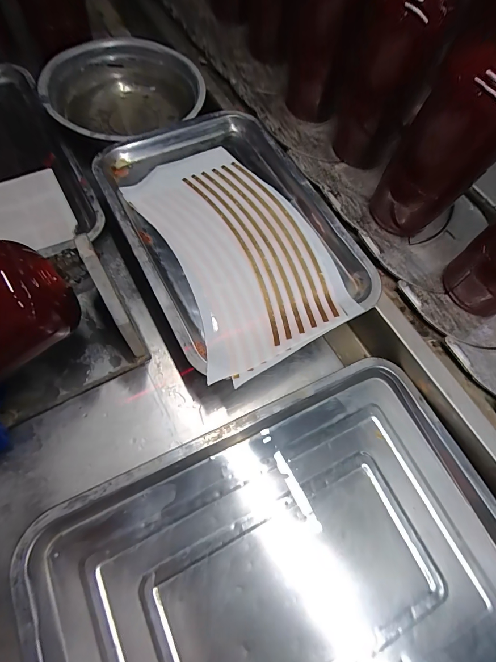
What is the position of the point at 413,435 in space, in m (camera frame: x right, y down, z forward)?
(0.168, 0.106, 0.326)

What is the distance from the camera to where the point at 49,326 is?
232 mm

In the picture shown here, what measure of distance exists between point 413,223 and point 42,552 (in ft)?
1.565

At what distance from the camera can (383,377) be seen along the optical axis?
0.340m

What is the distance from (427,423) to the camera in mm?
326

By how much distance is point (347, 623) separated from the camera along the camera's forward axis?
0.262m

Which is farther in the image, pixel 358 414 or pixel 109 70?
pixel 109 70

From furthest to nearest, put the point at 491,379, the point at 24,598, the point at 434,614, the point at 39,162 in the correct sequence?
1. the point at 39,162
2. the point at 491,379
3. the point at 434,614
4. the point at 24,598

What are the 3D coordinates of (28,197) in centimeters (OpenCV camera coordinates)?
(-25.9, -15.7, 37.9)

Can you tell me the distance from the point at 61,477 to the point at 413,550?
0.318m

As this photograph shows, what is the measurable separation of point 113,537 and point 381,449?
0.838 ft

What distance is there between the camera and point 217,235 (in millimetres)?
340

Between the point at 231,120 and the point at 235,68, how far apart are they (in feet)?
0.565

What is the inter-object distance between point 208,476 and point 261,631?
4.75 inches

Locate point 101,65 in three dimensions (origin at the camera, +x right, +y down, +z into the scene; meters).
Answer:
(-0.196, -0.356, 0.430)

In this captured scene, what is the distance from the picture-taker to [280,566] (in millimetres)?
272

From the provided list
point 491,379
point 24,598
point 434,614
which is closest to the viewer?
point 24,598

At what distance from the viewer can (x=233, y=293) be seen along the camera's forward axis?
1.038ft

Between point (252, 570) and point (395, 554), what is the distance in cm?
12.7

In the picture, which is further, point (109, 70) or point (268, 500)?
point (109, 70)

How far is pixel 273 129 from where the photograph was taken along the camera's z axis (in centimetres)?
43.3

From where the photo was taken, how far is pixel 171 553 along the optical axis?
0.268 meters

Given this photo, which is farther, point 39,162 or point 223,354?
point 39,162
